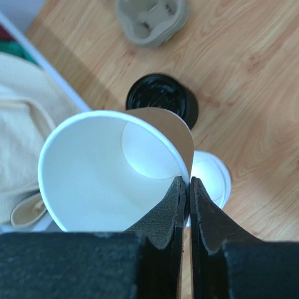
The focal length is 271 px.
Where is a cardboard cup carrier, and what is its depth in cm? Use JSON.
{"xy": [150, 18], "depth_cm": 45.6}
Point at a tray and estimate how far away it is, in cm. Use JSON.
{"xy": [1, 17], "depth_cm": 45.5}
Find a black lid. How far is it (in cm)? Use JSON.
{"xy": [163, 100], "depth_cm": 38.6}
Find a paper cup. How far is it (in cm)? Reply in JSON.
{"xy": [101, 180], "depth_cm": 19.1}
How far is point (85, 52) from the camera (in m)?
0.53
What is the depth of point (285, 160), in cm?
40.8
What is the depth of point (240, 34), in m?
0.43
